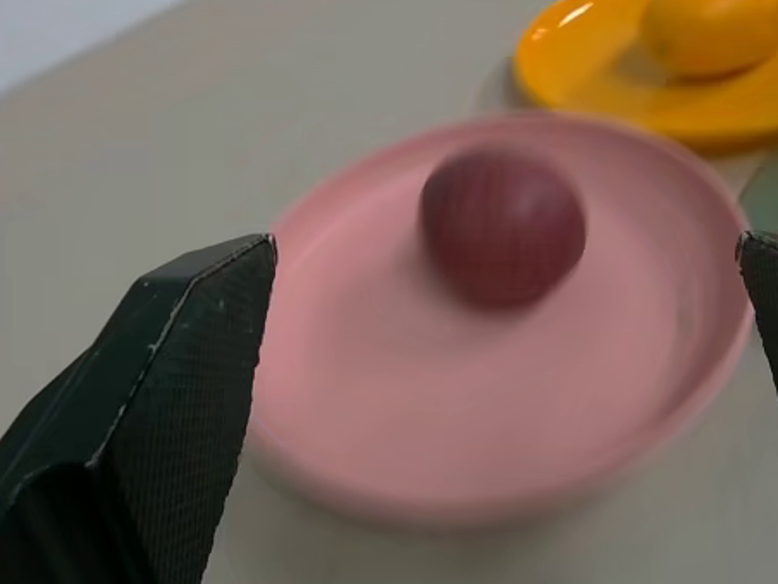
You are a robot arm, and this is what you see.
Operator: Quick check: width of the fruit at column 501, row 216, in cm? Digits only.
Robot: 5.7
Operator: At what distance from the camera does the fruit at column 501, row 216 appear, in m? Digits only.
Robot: 0.227
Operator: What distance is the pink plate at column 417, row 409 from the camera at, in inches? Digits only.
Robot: 8.9
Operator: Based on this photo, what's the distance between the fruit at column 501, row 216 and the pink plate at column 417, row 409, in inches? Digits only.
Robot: 2.8
